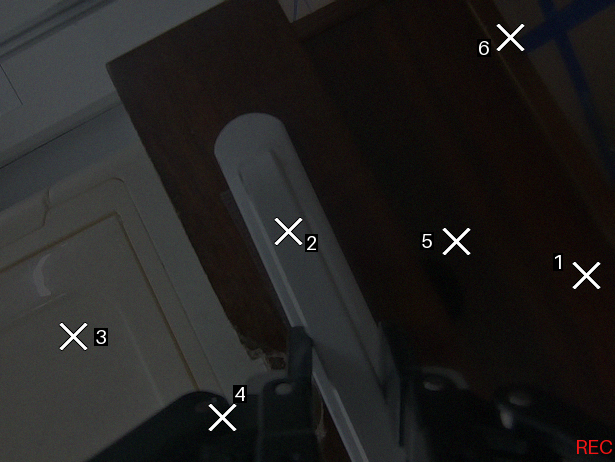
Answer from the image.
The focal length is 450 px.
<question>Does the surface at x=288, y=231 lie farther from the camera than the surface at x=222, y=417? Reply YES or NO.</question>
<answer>YES</answer>
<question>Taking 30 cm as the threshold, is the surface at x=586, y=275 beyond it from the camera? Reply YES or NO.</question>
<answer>NO</answer>
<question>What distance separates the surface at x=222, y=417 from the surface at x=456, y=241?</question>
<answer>Looks like 17.1 cm.</answer>
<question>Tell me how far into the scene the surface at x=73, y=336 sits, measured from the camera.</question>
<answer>25.5 cm, roughly.</answer>
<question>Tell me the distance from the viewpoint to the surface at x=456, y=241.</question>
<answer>Depth: 23.8 cm.</answer>
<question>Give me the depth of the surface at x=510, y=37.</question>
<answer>The surface at x=510, y=37 sits about 24.5 cm away.</answer>
